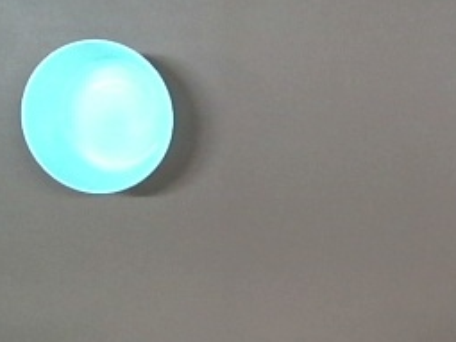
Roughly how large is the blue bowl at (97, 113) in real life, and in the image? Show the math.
Physical span ≈ 12.3 cm
Edges: (97, 40), (97, 192)
Span in pixels = 192 − 40 = 152 px
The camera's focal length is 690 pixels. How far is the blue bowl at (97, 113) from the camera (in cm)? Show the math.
Depth = focal length × physical span / span in pixels = 690 × 12.3 / 152 = 55.8 cm
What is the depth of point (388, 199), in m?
0.592
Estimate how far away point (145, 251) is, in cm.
60.0
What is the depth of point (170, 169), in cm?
59.0
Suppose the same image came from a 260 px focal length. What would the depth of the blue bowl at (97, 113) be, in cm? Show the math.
Depth = focal length × physical span / span in pixels = 260 × 12.3 / 152 = 21.0 cm
